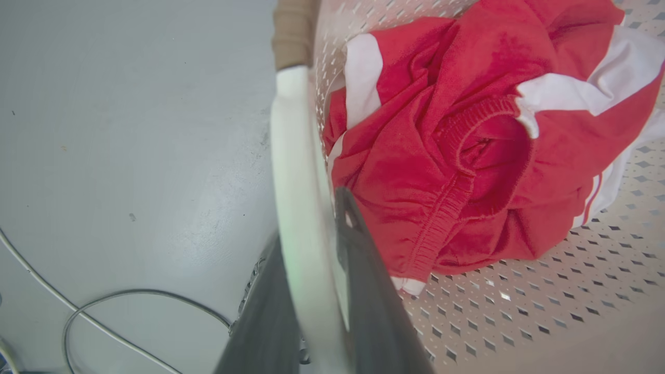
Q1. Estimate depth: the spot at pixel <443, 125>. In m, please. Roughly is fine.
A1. 0.20m

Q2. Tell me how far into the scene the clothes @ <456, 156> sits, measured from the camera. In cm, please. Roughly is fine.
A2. 20cm

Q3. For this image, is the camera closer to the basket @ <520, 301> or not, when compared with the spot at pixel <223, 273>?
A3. Yep

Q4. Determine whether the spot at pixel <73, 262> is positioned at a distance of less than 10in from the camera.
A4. Nope

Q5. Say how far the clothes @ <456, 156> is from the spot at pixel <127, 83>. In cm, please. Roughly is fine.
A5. 42cm

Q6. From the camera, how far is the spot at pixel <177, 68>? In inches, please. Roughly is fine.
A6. 13in

